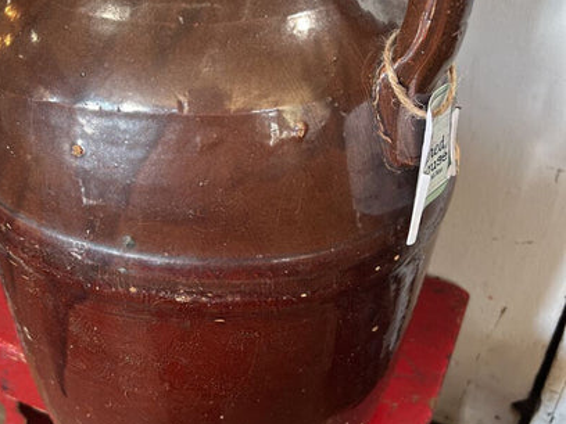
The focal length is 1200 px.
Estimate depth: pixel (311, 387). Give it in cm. 64.9 centimeters
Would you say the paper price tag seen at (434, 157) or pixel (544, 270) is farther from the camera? Pixel (544, 270)
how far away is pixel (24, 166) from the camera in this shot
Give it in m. 0.614 meters
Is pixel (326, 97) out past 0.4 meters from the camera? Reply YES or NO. YES
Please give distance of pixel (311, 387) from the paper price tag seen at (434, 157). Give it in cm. 14.5 centimeters
